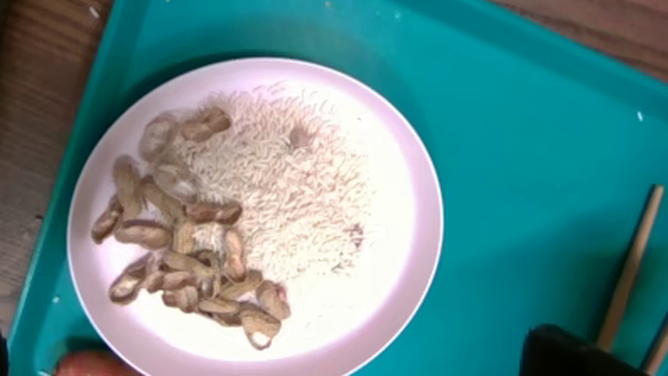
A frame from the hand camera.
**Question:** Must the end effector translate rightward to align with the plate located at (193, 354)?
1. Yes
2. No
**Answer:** 2

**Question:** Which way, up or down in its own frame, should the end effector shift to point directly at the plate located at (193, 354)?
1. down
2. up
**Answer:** 1

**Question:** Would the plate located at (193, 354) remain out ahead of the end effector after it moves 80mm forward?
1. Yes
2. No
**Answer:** 1

